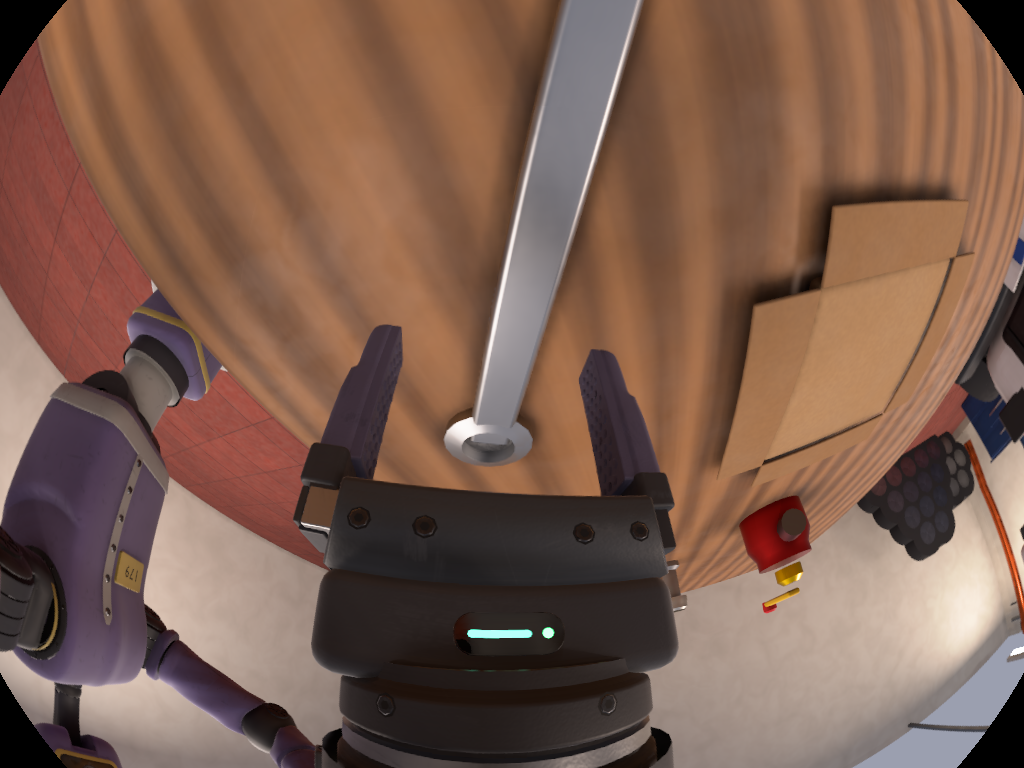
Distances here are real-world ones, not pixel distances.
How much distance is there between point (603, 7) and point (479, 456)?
25.9 cm

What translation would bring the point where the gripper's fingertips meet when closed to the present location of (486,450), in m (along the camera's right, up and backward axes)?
(-0.012, -0.059, -0.123)

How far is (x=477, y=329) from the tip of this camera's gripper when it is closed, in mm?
52

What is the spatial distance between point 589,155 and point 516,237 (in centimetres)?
4.4

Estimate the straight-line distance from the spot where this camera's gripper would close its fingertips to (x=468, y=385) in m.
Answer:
0.081

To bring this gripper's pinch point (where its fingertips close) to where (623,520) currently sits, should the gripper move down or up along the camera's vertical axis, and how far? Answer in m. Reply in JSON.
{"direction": "down", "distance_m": 0.040}

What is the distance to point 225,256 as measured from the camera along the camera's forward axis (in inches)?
5.28

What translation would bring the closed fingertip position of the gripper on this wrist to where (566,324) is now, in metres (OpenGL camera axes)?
(0.034, 0.019, -0.047)

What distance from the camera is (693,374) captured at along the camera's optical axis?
205 millimetres

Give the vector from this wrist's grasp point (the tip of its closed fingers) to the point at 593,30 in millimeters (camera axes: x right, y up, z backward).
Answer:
(33, 106, 56)

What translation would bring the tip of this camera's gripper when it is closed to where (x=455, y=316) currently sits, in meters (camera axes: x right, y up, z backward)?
(-0.022, 0.022, -0.042)

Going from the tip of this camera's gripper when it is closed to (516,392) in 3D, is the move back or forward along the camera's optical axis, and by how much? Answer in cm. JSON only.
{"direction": "forward", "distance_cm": 6.8}

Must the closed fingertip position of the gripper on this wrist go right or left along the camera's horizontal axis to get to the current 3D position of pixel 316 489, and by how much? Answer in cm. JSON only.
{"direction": "left", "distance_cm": 3.8}

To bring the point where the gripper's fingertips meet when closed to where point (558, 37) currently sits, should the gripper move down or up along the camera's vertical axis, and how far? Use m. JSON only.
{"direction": "up", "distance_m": 0.104}

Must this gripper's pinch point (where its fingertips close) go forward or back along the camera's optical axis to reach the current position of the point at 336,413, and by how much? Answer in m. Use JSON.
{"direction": "back", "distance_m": 0.042}

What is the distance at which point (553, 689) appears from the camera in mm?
37

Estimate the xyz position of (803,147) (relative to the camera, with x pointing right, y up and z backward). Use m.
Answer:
(0.136, 0.111, -0.099)

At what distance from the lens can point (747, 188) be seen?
0.119m

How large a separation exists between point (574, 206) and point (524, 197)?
0.064 feet

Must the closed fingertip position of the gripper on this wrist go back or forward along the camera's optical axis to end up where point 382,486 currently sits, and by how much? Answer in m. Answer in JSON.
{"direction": "back", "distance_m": 0.064}
